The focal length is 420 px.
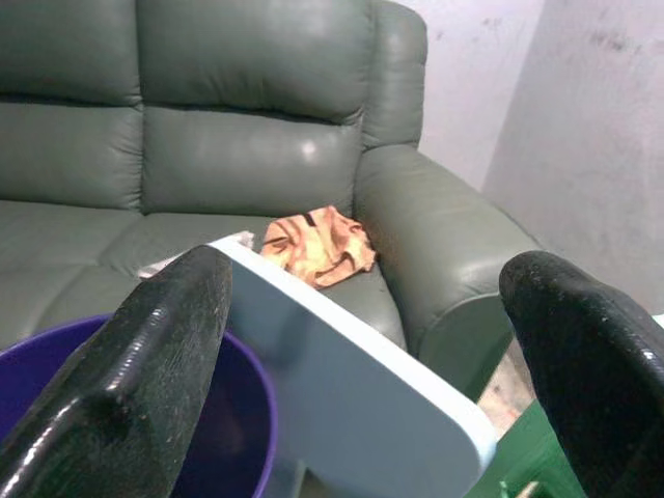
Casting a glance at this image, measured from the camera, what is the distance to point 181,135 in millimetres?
990

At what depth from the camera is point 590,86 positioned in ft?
3.302

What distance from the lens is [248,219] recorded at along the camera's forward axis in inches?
38.80

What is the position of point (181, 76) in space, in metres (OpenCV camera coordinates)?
(-0.345, -0.376, 0.960)

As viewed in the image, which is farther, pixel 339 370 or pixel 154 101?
pixel 154 101

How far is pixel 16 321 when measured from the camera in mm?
663

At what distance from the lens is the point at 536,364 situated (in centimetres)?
8.5

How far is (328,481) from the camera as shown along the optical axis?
1.466 feet

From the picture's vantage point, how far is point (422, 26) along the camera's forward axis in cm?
111.4

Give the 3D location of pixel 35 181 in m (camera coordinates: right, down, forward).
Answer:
(-0.671, -0.137, 0.952)

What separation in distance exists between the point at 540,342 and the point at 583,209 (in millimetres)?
1073

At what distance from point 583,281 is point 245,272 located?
0.411 meters

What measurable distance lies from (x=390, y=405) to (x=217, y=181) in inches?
29.37

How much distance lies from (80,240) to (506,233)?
2.724 ft

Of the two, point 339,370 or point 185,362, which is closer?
point 185,362

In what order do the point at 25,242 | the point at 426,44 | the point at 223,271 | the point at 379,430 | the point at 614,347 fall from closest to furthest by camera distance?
the point at 614,347 → the point at 223,271 → the point at 379,430 → the point at 25,242 → the point at 426,44

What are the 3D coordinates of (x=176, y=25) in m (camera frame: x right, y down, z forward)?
(-0.342, -0.474, 0.926)

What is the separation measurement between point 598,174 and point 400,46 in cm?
56.0

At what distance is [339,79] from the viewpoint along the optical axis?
0.991m

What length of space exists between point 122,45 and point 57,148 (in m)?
0.278

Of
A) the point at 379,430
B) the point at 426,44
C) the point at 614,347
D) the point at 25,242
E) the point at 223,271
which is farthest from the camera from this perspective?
the point at 426,44

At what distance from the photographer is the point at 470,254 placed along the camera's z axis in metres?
0.711

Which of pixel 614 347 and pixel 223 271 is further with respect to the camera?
pixel 223 271
